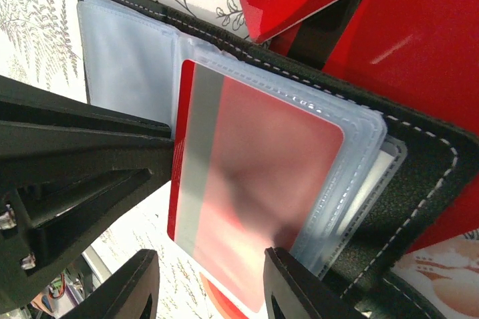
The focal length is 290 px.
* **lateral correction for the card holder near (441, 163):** right
